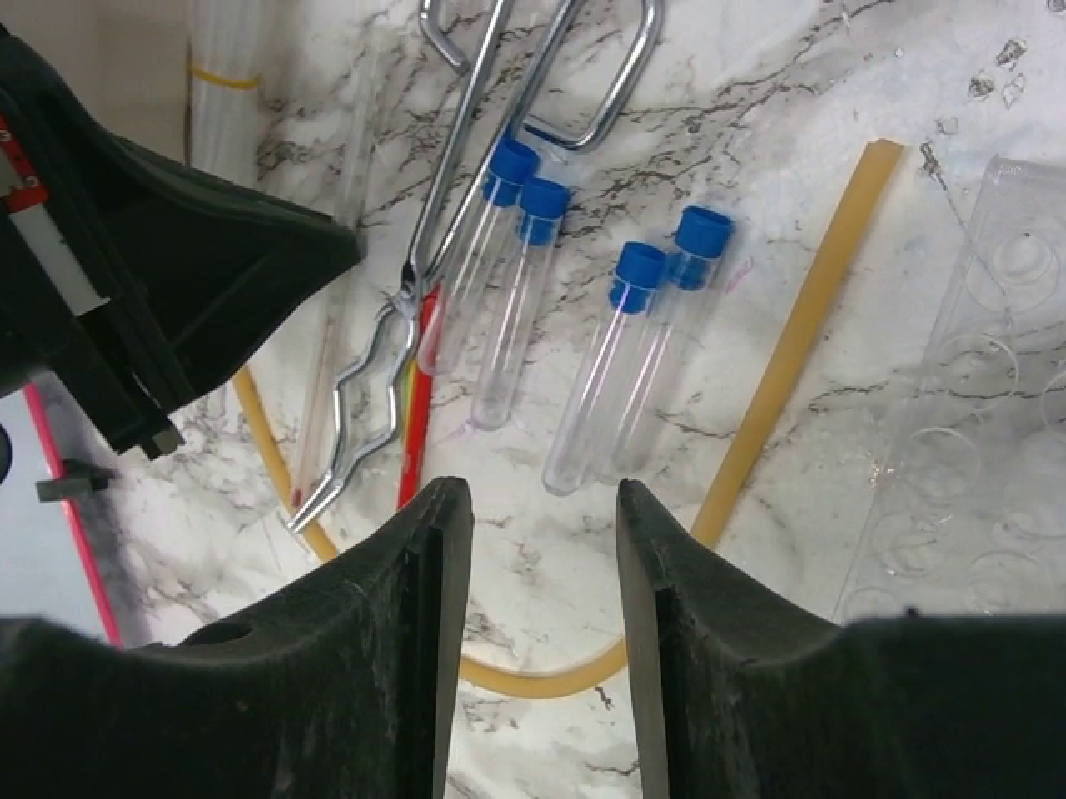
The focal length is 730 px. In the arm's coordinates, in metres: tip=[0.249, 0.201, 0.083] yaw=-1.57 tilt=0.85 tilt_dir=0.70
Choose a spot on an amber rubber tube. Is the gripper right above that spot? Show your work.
Amber rubber tube: pixel (530, 686)
Spot straight below the gripper: (695, 418)
Error right in the picture ≈ -0.066 m
Error up in the picture ≈ -0.119 m
Picture right, in the arm's axes = (cos(yaw), sin(yaw)) = (cos(-1.57), sin(-1.57)) = (0.001, -1.000)
Picture up, in the arm's axes = (-sin(yaw), cos(yaw)) = (1.000, 0.001)
Move = error right × picture right + error up × picture up = -0.066 × (0.001, -1.000) + (-0.119) × (1.000, 0.001) = (-0.119, 0.066) m
Target = tip + move = (0.249, 0.201) + (-0.119, 0.066) = (0.130, 0.267) m
Length of the move = √((-0.119)² + 0.066²) = 0.136 m
Lined up (within 0.02 m)? 0.136 ≥ 0.02, so no
